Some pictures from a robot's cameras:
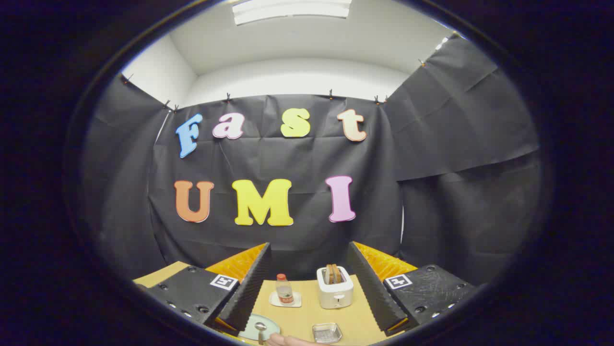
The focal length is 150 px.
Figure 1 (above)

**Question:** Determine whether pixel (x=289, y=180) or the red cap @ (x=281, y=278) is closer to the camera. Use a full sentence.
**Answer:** Between pixel (x=289, y=180) and the red cap @ (x=281, y=278), the one closer to the camera is the red cap @ (x=281, y=278).

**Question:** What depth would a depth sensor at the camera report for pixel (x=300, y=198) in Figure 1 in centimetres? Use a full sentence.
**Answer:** From the look of it, pixel (x=300, y=198) in Figure 1 is 87.4 cm from the camera.

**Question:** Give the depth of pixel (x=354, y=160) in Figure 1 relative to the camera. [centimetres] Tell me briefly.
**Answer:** Pixel (x=354, y=160) in Figure 1 sits 93.9 cm from the camera.

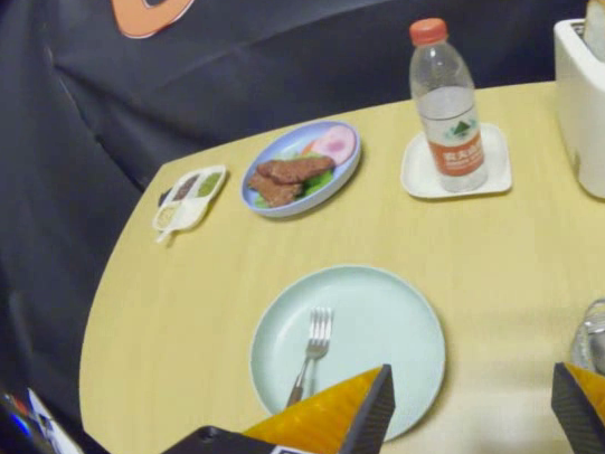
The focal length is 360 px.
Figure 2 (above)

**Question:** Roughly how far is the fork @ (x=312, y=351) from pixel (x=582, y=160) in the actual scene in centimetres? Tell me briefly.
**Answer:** Straight-line distance, the fork @ (x=312, y=351) to pixel (x=582, y=160): 36.3 cm.

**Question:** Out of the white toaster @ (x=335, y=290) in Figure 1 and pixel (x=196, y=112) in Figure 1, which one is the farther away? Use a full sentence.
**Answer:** Of the white toaster @ (x=335, y=290) in Figure 1 and pixel (x=196, y=112) in Figure 1, the more distant from the viewpoint is pixel (x=196, y=112) in Figure 1.

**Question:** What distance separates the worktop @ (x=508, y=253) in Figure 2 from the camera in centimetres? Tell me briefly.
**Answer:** The worktop @ (x=508, y=253) in Figure 2 sits 31.6 cm from the camera.

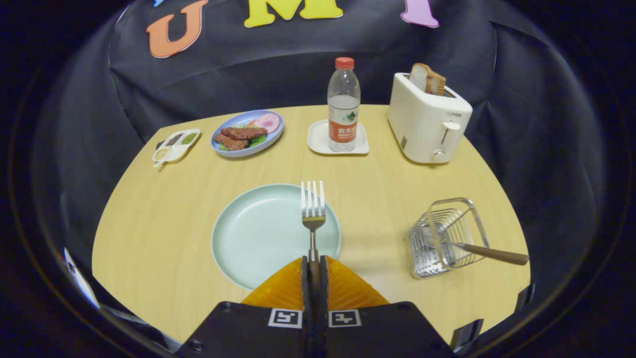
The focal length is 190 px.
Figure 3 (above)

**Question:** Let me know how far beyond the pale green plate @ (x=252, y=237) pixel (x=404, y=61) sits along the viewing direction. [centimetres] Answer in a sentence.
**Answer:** The depth of pixel (x=404, y=61) minus the depth of the pale green plate @ (x=252, y=237) comes out to 23.5 cm.

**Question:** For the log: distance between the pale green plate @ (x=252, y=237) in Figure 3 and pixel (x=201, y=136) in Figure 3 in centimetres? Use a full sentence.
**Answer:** The segment joining the pale green plate @ (x=252, y=237) in Figure 3 and pixel (x=201, y=136) in Figure 3 has a length of 44.2 cm.

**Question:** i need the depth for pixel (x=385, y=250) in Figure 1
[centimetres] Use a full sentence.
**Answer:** In camera coordinates, pixel (x=385, y=250) in Figure 1 has a depth of 78.0 cm.

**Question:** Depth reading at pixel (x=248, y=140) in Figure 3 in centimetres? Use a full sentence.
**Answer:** From the lens, pixel (x=248, y=140) in Figure 3 is about 45.0 cm away.

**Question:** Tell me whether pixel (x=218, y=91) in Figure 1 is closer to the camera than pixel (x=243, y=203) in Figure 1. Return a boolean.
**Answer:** False

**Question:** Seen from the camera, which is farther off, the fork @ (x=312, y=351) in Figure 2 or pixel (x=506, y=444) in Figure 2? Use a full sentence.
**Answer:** Checking the fork @ (x=312, y=351) in Figure 2 against pixel (x=506, y=444) in Figure 2, the farther from the camera turns out to be the fork @ (x=312, y=351) in Figure 2.

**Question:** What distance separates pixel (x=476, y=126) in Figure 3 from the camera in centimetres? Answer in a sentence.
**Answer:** The distance between the camera and pixel (x=476, y=126) in Figure 3 comes out to 64.4 cm.

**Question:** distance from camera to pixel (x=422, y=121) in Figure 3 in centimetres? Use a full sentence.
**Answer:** Pixel (x=422, y=121) in Figure 3 lies at roughly 30.1 cm from the camera.

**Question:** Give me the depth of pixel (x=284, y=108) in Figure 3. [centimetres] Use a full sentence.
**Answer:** Pixel (x=284, y=108) in Figure 3 lies at roughly 59.4 cm from the camera.

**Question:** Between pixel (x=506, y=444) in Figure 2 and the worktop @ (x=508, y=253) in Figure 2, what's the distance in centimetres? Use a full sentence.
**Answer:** The straight-line distance between pixel (x=506, y=444) in Figure 2 and the worktop @ (x=508, y=253) in Figure 2 is 21.8 cm.

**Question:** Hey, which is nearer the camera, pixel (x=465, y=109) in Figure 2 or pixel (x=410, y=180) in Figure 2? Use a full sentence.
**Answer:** Of pixel (x=465, y=109) in Figure 2 and pixel (x=410, y=180) in Figure 2, the camera is closer to pixel (x=465, y=109) in Figure 2.

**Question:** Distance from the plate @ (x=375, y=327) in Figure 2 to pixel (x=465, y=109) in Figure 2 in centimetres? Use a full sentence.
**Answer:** A string stretched from pixel (x=465, y=109) in Figure 2 to the plate @ (x=375, y=327) in Figure 2 would measure 25.9 cm.

